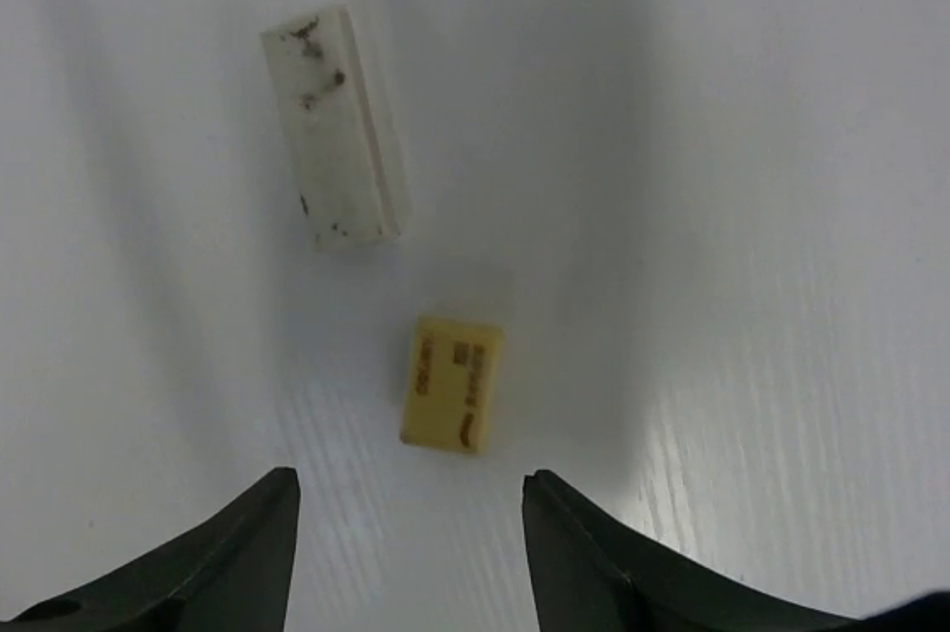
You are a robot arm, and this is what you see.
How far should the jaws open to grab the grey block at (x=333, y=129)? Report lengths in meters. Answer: 0.027 m
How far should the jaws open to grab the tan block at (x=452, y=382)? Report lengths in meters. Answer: 0.021 m
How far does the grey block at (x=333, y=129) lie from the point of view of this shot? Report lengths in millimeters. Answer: 161 mm
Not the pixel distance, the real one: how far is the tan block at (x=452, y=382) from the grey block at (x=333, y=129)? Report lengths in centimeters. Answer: 6.8 cm
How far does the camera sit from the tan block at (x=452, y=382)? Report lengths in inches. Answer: 6.6 in
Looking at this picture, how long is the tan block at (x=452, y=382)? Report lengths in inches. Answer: 1.3 in
